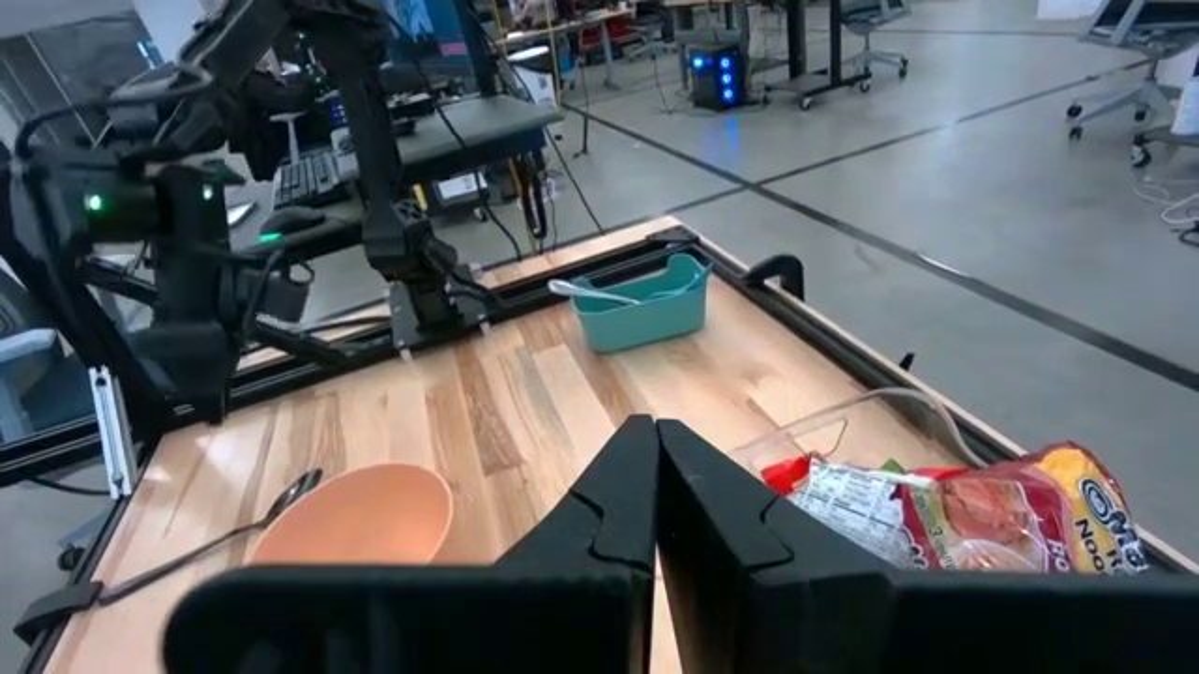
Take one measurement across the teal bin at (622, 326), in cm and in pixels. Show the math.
Physical size ≈ 14.3 cm
Opposite edges: (580, 319), (705, 288)
Apparent size = √((705 - 580)² + (319 - 288)²) = 129 px
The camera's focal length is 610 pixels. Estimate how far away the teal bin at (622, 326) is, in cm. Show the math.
Depth = focal length × physical size / apparent size = 610 × 14.3 / 129 = 67.6 cm
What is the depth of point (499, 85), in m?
1.51
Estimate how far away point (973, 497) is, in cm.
27.9
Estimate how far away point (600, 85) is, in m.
6.25
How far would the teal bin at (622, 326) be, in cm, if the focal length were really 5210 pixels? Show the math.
Depth = focal length × physical size / apparent size = 5210 × 14.3 / 129 = 577.5 cm
